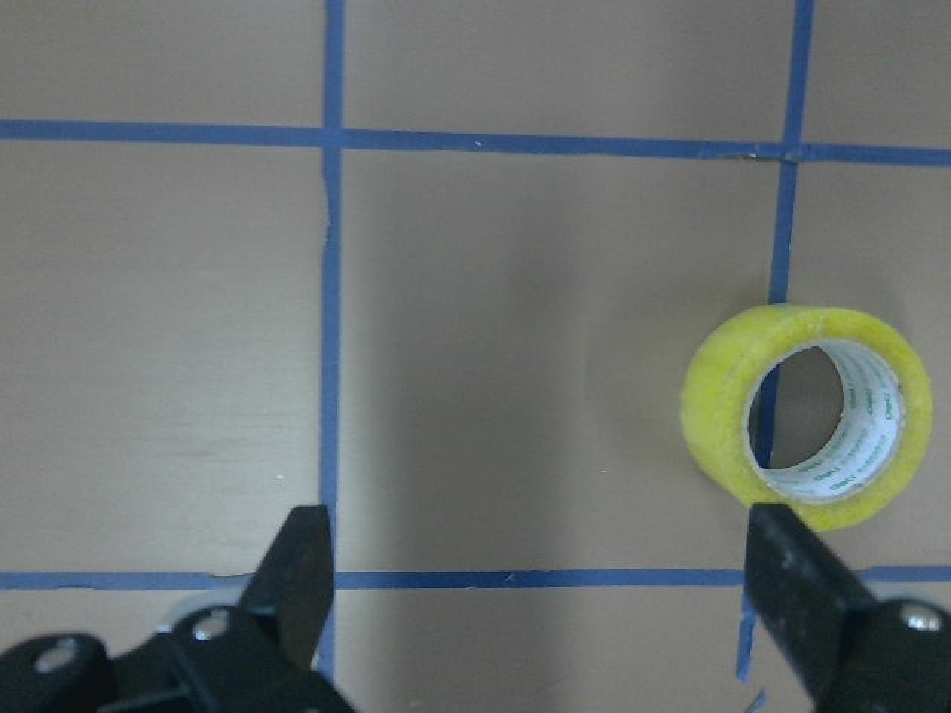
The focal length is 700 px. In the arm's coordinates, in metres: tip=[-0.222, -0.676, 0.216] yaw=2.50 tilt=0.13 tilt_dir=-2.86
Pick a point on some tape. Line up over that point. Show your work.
Tape: at (870, 459)
Going straight down, the gripper lands at: (486, 384)
Error right in the picture ≈ 0.194 m
Error up in the picture ≈ -0.037 m
Picture right, in the arm's axes = (cos(yaw), sin(yaw)) = (cos(2.50), sin(2.50)) = (-0.801, 0.598)
Picture up, in the arm's axes = (-sin(yaw), cos(yaw)) = (-0.598, -0.801)
Move = error right × picture right + error up × picture up = 0.194 × (-0.801, 0.598) + (-0.037) × (-0.598, -0.801) = (-0.133, 0.146) m
New position = tip + move = (-0.222, -0.676) + (-0.133, 0.146) = (-0.355, -0.530) m
Length of the move = √((-0.133)² + 0.146²) = 0.197 m
Already lined up (within 0.02 m)? 0.197 ≥ 0.02, so no
